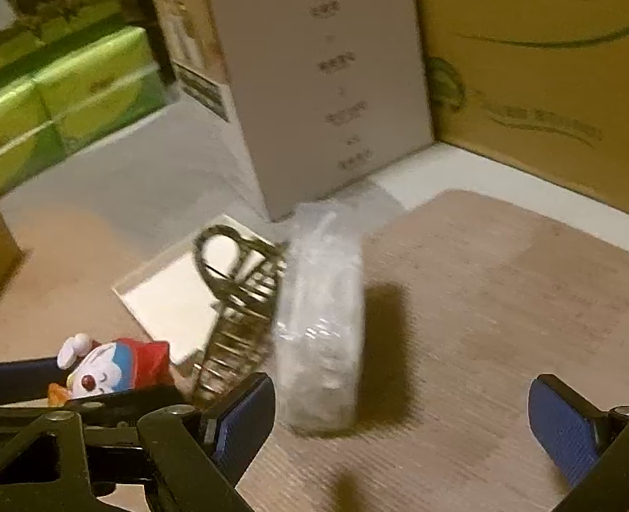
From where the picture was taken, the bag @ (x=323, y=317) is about 7.6 inches away.
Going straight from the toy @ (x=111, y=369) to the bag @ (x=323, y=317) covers 3.3 inches.
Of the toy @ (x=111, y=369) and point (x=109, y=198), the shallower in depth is the toy @ (x=111, y=369).
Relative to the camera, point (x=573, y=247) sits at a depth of 10.0 inches.
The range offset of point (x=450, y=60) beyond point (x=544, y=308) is 3.7 inches.
